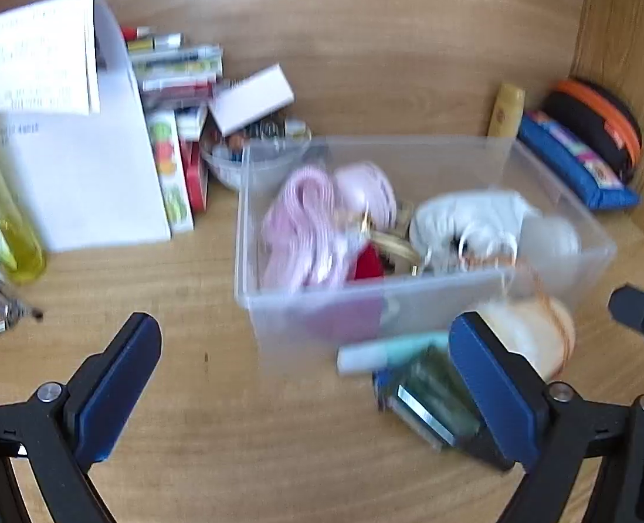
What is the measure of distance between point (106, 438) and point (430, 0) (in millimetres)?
439

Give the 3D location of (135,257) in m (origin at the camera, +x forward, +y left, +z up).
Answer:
(0.279, 0.158, 0.000)

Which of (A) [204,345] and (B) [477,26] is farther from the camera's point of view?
(B) [477,26]

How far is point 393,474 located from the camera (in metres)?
0.174

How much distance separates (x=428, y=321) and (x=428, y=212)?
0.090m

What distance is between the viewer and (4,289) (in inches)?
8.89

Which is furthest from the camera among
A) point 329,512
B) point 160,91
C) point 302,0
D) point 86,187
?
point 302,0

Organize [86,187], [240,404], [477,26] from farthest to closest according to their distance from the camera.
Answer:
[477,26]
[86,187]
[240,404]

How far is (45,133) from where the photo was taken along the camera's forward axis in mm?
203

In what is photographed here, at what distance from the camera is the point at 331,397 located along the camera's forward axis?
0.683ft

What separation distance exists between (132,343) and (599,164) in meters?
0.462

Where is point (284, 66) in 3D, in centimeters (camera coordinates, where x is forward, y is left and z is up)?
(33.3, 3.8, 20.1)

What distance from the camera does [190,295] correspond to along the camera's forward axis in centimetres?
25.7

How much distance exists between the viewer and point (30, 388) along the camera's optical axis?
0.179 metres

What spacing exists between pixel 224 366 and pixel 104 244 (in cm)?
17.2

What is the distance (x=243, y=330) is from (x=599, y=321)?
296 mm

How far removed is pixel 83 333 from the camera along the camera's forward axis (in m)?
0.220

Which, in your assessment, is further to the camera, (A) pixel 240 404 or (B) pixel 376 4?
(B) pixel 376 4

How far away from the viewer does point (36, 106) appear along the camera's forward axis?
0.514 feet

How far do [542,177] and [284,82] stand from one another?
242 mm

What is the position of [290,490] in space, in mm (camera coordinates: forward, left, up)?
(166, 15, -125)

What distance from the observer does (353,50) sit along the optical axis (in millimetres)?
335
